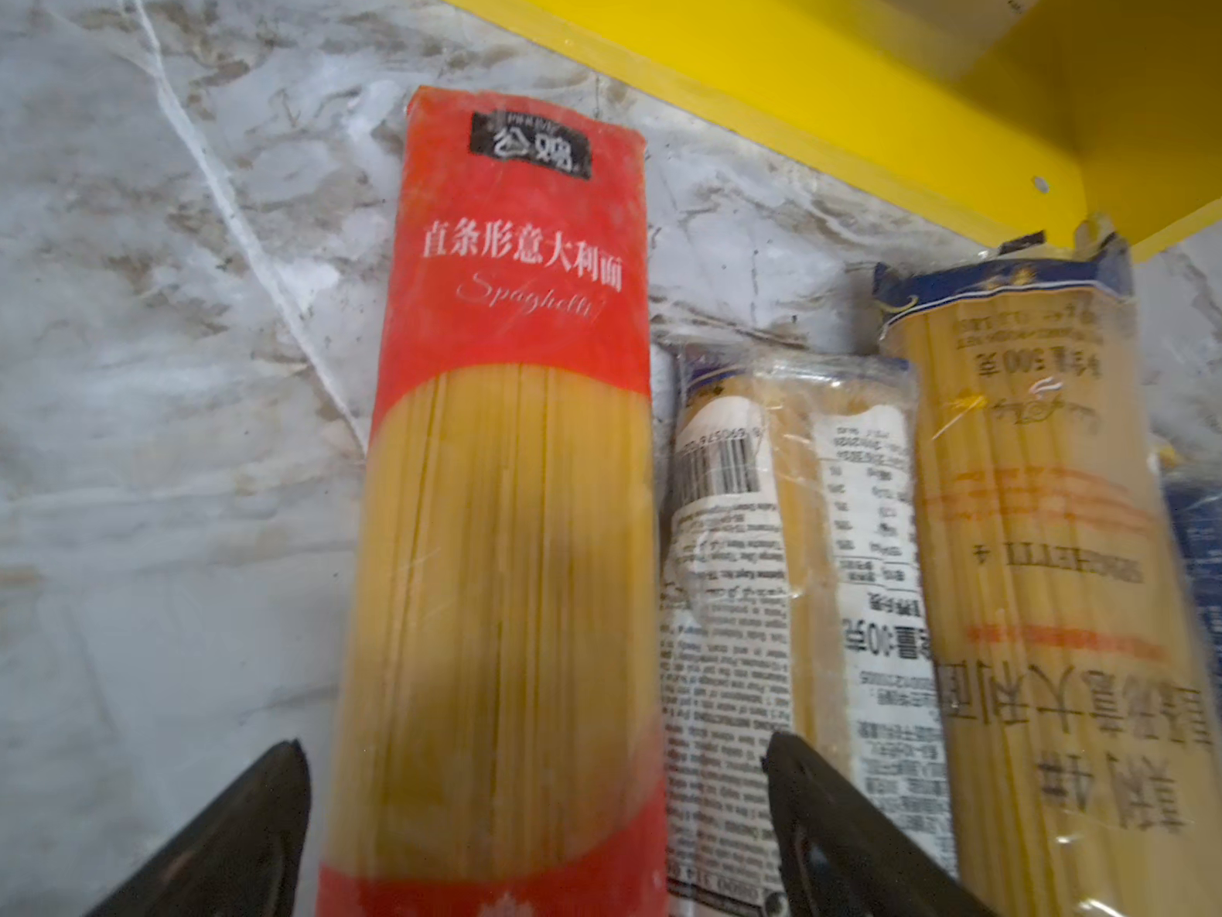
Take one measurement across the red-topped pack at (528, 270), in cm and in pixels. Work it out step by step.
Real size: about 7.9 cm
Opposite edges: (395, 258), (646, 282)
Size in the image = sqrt((646 - 395)^2 + (282 - 258)^2) = 252 px
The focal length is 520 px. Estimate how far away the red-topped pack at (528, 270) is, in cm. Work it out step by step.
Distance from the camera = focal length * real size / size in the image = 520 * 7.9 / 252 = 16.3 cm
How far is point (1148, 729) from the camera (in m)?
0.126
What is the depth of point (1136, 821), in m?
0.118
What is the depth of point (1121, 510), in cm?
14.5
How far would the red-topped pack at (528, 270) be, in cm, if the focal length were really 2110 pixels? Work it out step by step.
Distance from the camera = focal length * real size / size in the image = 2110 * 7.9 / 252 = 66.1 cm
